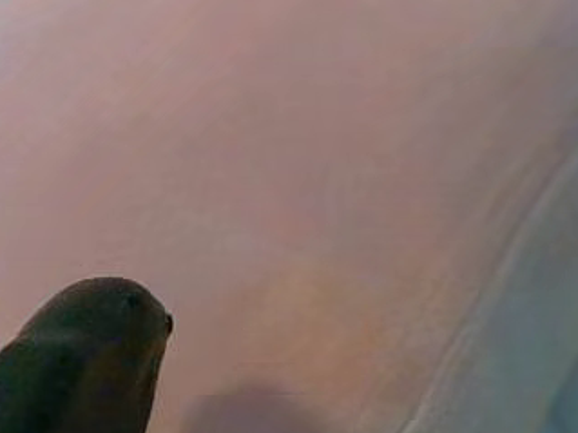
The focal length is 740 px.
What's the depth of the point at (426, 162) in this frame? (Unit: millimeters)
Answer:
153
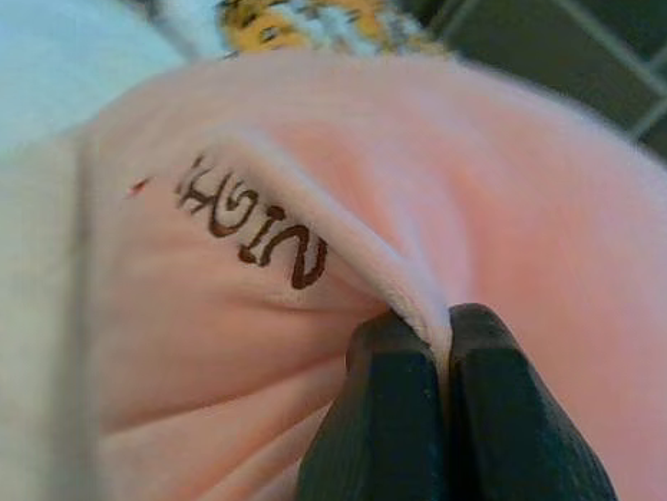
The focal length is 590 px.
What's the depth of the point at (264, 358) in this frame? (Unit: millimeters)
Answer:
109
